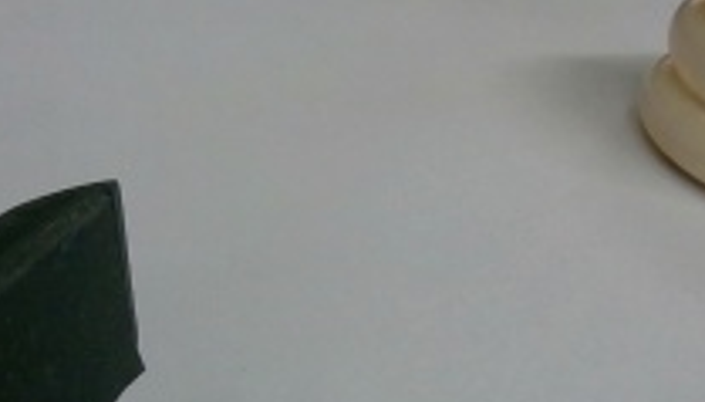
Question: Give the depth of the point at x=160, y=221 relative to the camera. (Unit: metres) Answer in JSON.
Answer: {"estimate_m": 0.236}

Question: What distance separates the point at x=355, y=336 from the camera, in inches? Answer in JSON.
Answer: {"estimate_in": 8.4}

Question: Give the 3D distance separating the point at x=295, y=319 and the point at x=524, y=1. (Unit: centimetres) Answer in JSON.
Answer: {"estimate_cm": 28.1}

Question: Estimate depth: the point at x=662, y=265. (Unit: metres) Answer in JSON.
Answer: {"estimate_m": 0.260}

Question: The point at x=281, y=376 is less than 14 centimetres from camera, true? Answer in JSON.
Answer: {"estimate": false}

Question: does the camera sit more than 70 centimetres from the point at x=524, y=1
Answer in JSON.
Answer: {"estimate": false}

